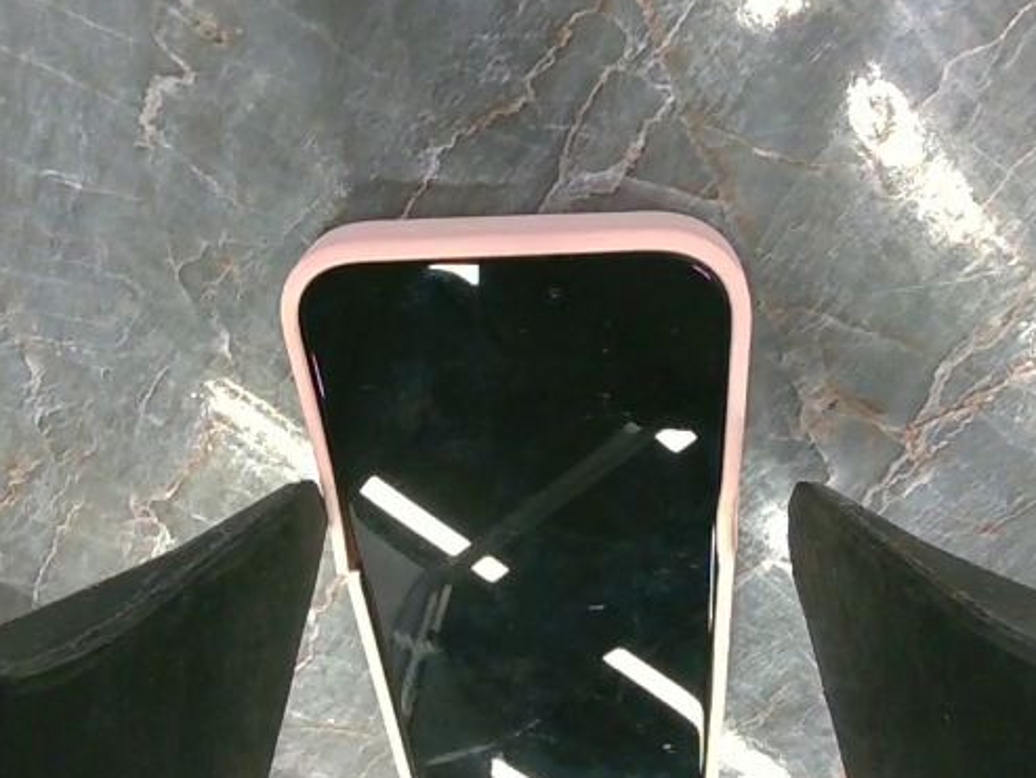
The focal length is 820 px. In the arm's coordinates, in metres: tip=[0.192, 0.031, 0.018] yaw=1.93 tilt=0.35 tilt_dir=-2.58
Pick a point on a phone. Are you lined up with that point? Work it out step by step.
Phone: pixel (524, 383)
Going straight down, the gripper lands at: (555, 498)
Gap right in the image ≈ -0.005 m
Gap up in the image ≈ 0.024 m
Image right, in the arm's axes = (cos(yaw), sin(yaw)) = (cos(1.93), sin(1.93)) = (-0.352, 0.936)
Image up, in the arm's axes = (-sin(yaw), cos(yaw)) = (-0.936, -0.352)
Move = gap right × image right + gap up × image up = -0.005 × (-0.352, 0.936) + 0.024 × (-0.936, -0.352) = (-0.021, -0.013) m
Target = tip + move = (0.192, 0.031) + (-0.021, -0.013) = (0.171, 0.018) m
Distance to move = √((-0.021)² + (-0.013)²) = 0.025 m
Lined up (within 0.02 m)? 0.025 ≥ 0.02, so no
